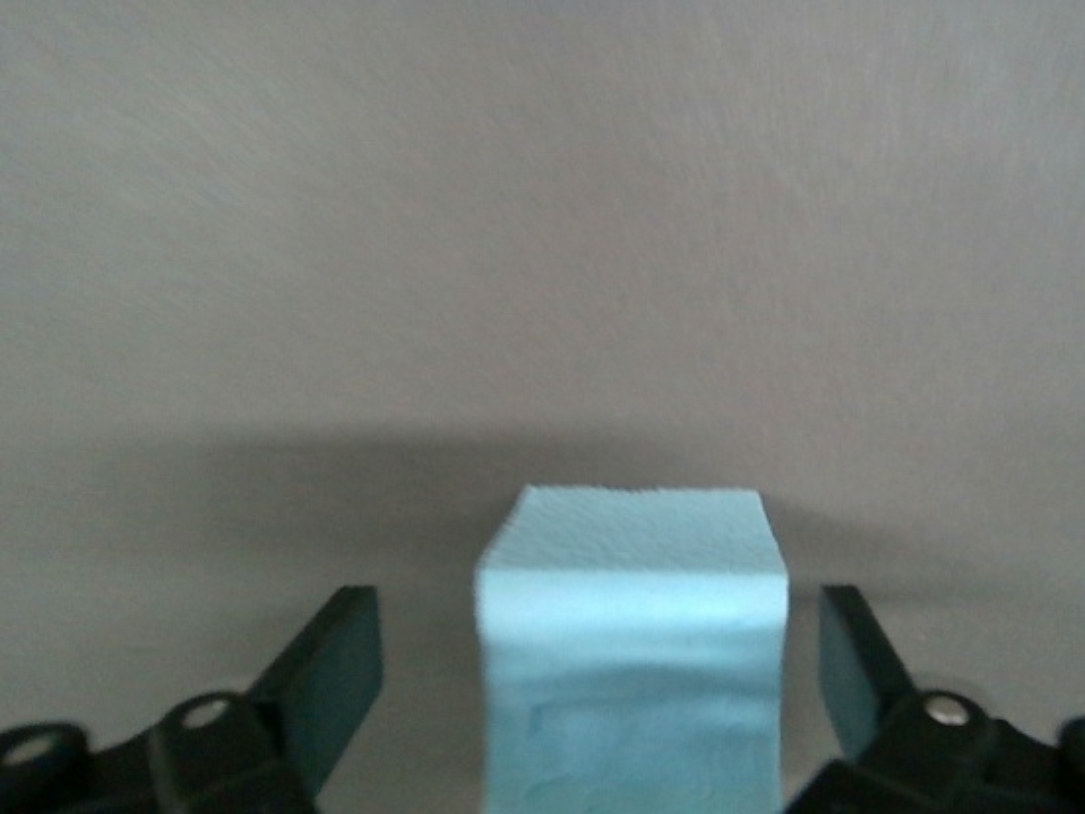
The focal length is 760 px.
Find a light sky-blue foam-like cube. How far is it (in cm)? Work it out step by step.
Pixel: (631, 608)
Edge pixels: (482, 650), (781, 650)
Span in pixels = 781 − 482 = 299 px
True span ≈ 5.8 cm
Distance from the camera = focal length × true span / span in pixels = 760 × 5.8 / 299 = 14.7 cm
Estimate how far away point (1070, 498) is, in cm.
19.8
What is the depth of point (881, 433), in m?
0.197
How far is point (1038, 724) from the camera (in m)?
0.204
